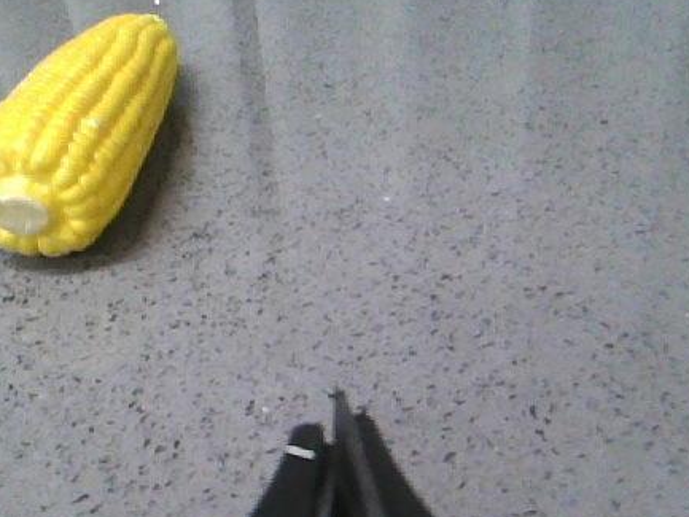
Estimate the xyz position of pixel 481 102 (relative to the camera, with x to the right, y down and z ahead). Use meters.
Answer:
(0.060, -0.068, 0.345)

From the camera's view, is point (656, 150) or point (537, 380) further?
point (656, 150)

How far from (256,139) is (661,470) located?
8.38 inches

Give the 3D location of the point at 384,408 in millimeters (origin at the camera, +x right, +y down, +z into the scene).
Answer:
(10, 37, 195)

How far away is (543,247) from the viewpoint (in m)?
0.249

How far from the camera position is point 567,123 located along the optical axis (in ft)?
1.059

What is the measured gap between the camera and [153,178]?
30.7 centimetres

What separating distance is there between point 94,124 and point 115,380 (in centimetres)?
8.9

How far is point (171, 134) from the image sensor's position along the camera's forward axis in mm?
340

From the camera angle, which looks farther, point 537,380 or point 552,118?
point 552,118

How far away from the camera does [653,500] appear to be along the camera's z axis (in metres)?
0.168

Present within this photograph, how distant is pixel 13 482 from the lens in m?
0.182

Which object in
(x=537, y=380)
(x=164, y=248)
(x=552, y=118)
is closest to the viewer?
(x=537, y=380)

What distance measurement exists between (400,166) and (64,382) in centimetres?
15.0

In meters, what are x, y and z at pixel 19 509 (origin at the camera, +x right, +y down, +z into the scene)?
(-0.073, 0.057, 0.175)

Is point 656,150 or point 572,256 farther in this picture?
point 656,150

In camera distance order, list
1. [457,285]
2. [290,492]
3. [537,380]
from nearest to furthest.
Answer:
[290,492] → [537,380] → [457,285]

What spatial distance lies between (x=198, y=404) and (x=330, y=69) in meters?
0.237

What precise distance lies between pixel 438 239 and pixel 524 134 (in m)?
0.085

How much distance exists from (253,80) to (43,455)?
0.798 feet

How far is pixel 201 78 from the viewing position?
39.5cm

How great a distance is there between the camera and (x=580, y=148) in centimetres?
30.4

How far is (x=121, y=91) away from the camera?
0.911 ft
